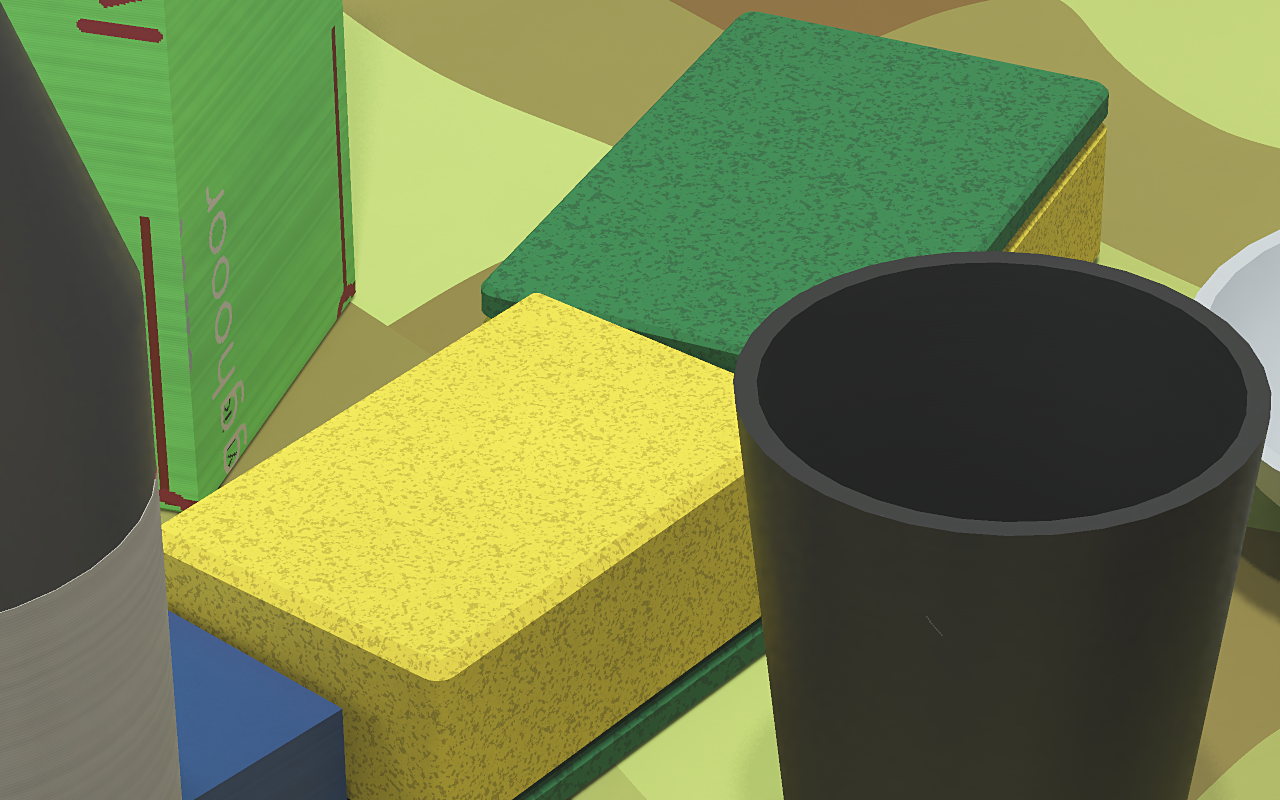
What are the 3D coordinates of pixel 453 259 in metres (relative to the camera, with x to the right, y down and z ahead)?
(-0.032, -0.024, 0.771)

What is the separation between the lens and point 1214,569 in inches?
21.77

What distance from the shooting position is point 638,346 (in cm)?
67.4

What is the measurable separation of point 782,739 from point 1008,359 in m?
0.060

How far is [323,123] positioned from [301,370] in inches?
1.65

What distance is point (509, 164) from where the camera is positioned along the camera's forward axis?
800 millimetres

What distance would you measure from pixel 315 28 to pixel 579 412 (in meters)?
0.098

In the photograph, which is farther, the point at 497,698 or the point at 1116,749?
the point at 497,698

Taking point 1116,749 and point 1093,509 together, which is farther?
point 1093,509

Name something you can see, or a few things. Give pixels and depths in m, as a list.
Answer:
- sponge (493, 558): 0.626 m

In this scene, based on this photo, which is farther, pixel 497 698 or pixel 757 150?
pixel 757 150

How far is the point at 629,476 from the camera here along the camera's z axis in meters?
0.644

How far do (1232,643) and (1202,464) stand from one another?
0.100 m

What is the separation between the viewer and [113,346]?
481 millimetres

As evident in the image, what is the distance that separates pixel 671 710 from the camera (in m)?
0.654

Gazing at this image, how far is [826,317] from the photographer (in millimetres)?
581

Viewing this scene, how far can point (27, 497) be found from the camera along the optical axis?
47.6 cm

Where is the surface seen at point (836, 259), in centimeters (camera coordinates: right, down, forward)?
(3.1, -2.2, 70.3)
